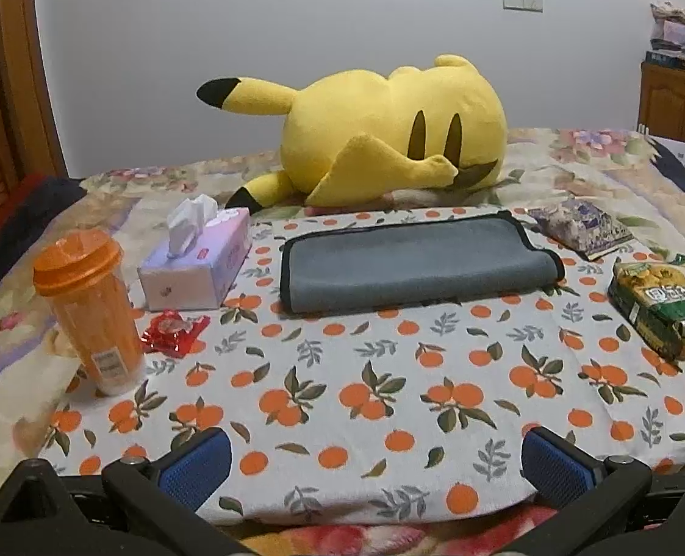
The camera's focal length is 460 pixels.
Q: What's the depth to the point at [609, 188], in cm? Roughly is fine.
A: 77 centimeters
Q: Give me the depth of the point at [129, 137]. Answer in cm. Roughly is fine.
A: 170 centimeters
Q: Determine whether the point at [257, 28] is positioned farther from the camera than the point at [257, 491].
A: Yes
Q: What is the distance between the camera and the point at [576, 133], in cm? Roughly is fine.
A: 101 centimeters
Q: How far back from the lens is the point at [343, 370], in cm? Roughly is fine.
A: 37 centimeters
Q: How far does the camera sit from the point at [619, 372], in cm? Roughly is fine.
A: 33 centimeters
